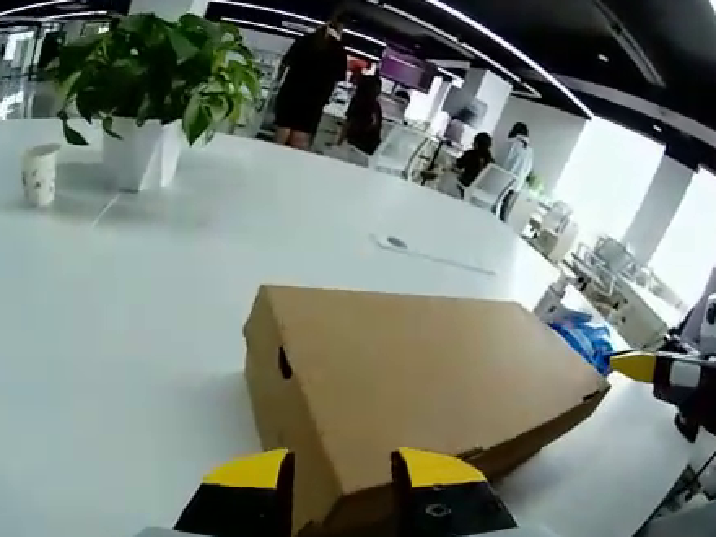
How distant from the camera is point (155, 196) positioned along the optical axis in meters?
0.479

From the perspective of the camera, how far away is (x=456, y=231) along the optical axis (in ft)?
2.844

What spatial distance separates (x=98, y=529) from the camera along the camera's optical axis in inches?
4.39

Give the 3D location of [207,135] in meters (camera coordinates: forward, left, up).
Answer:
(0.487, 0.238, 0.218)

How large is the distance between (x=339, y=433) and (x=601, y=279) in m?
4.372

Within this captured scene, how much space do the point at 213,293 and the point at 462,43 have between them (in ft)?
21.186

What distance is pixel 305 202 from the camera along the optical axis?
25.69 inches

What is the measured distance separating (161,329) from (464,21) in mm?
5668

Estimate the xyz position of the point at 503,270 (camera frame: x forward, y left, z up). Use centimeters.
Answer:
(75.5, -34.0, 0.0)

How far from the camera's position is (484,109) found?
3.831m

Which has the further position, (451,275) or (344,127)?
(344,127)

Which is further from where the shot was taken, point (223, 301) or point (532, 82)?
point (532, 82)

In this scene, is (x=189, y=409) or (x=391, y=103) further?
(x=391, y=103)

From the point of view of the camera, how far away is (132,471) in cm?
15.7

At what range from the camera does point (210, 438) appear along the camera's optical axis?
8.03 inches

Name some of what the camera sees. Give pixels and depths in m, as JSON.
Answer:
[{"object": "plain brown cardboard shoe box", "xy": [423, 402], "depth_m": 0.176}]

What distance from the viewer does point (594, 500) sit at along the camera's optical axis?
24.9 cm

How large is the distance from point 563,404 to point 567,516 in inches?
5.97
